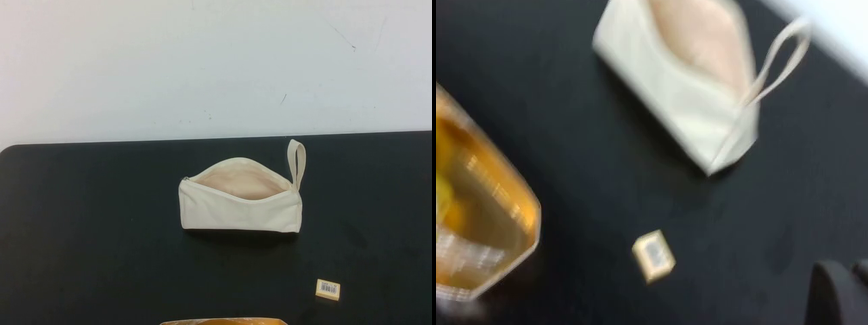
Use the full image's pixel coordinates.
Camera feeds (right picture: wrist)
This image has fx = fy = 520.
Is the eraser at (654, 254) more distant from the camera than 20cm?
yes
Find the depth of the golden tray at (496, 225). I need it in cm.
Around 42.8cm.
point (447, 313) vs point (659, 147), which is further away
Point (659, 147).
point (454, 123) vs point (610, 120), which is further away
Point (610, 120) is further.
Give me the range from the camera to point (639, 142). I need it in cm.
Roughly 50.7cm.
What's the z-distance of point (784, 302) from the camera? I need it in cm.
That's 45.7cm.
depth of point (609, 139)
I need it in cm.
Roughly 50.2cm.
